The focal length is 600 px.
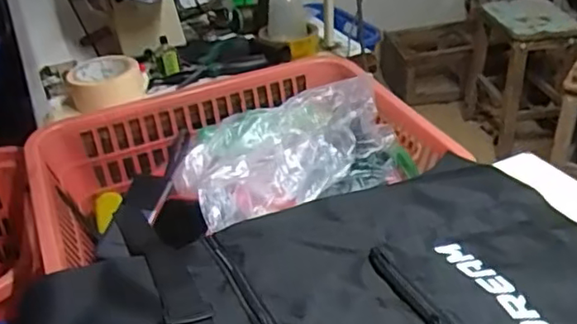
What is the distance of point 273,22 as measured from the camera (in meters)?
0.946

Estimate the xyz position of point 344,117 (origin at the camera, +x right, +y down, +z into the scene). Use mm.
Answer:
(68, -54, 735)

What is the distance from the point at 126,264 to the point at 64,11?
83.7 centimetres

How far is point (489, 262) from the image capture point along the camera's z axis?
1.670 feet

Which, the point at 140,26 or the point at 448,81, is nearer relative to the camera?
the point at 140,26

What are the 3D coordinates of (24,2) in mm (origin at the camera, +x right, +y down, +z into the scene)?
(-560, -337, 1273)

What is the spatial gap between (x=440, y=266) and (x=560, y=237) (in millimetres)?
116

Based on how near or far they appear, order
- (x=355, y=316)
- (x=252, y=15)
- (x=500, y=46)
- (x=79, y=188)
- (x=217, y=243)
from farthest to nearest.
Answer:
(x=500, y=46), (x=252, y=15), (x=79, y=188), (x=217, y=243), (x=355, y=316)

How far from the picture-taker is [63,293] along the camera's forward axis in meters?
0.547

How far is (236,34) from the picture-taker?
103.9cm

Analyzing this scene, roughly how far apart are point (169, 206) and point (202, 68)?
0.276 m

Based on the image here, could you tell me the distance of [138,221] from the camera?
705 mm

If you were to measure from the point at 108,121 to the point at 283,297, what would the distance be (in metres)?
0.428

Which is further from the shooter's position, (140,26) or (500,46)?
(500,46)

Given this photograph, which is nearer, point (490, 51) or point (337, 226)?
point (337, 226)

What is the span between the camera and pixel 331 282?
1.699 feet

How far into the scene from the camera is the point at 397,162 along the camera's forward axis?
770 millimetres

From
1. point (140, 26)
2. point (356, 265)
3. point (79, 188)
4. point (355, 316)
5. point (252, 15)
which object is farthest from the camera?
point (252, 15)

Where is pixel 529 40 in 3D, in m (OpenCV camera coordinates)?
(0.680, -0.342, 1.695)

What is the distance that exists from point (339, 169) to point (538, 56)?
5.370 ft

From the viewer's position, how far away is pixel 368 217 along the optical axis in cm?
58.0

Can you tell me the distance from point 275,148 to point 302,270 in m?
0.275

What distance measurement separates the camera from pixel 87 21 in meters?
1.225
